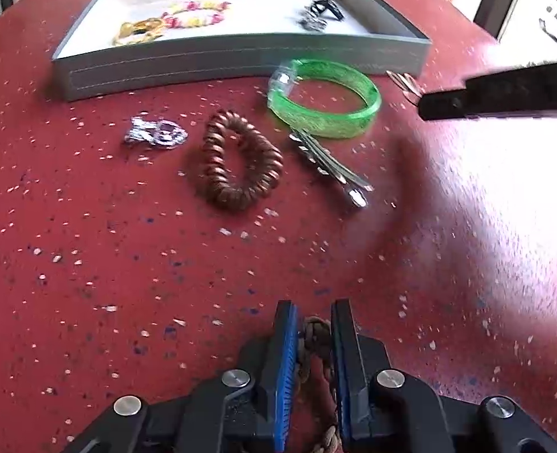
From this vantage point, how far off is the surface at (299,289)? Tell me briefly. About 14.7 cm.
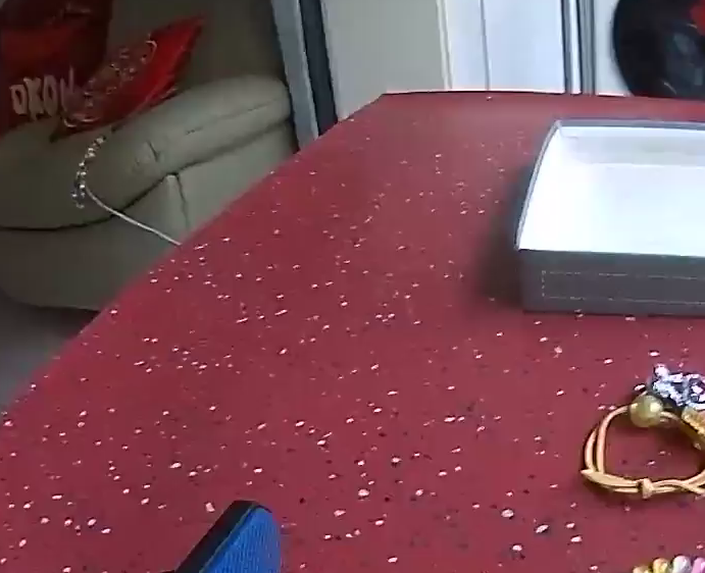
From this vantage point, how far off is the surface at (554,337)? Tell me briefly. About 29.0 cm.
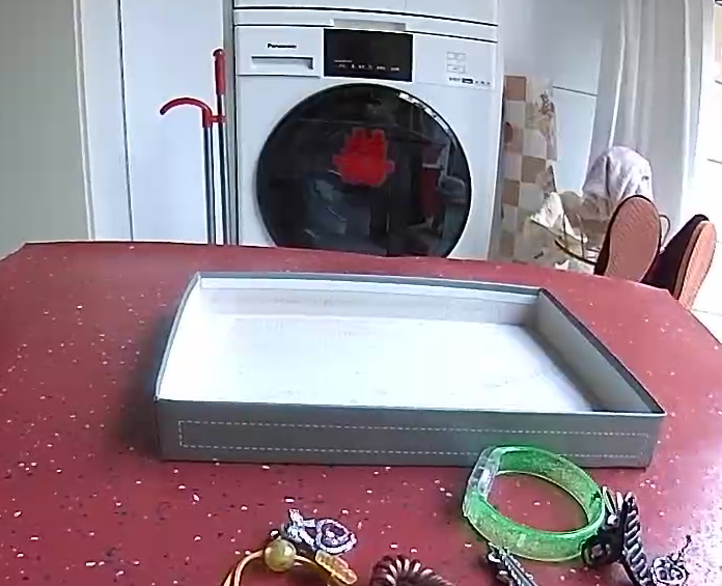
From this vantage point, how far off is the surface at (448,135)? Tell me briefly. About 144.5 cm.
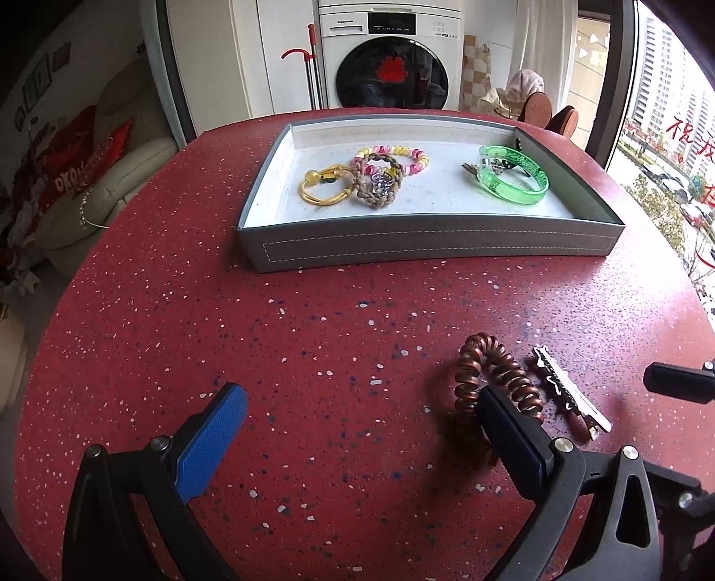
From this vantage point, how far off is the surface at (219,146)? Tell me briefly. About 34.3 cm.
